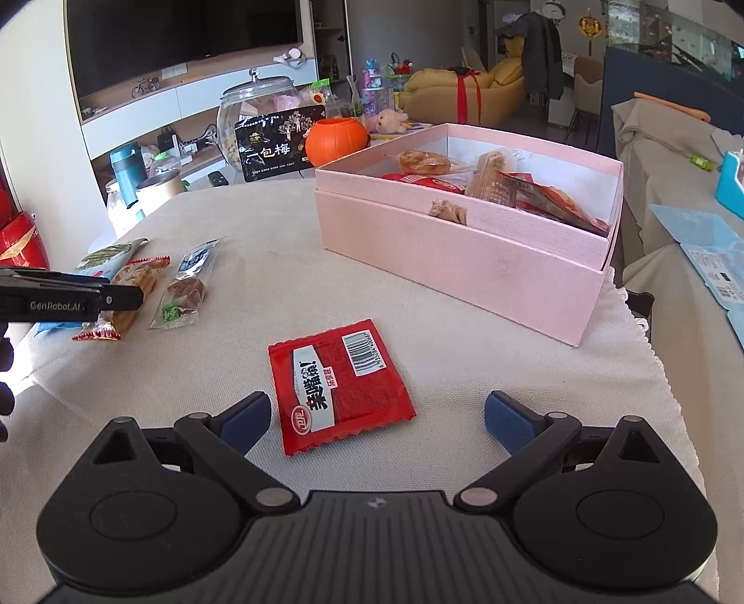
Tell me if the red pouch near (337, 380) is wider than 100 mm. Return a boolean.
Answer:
False
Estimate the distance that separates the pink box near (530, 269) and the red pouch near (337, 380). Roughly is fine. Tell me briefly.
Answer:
Somewhere around 110 mm.
